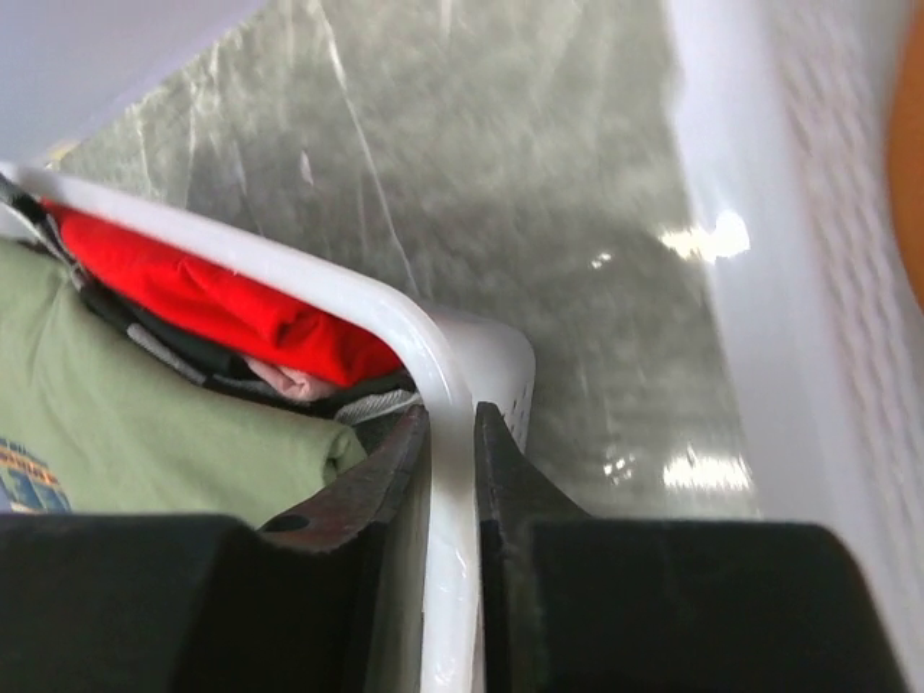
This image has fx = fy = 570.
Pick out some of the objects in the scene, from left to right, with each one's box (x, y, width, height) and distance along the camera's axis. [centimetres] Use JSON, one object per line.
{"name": "green shirt", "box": [0, 241, 365, 283], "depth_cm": 23.3}
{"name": "red cloth", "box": [46, 204, 355, 183], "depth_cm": 18.2}
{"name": "pink cloth", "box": [243, 355, 95, 46], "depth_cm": 18.1}

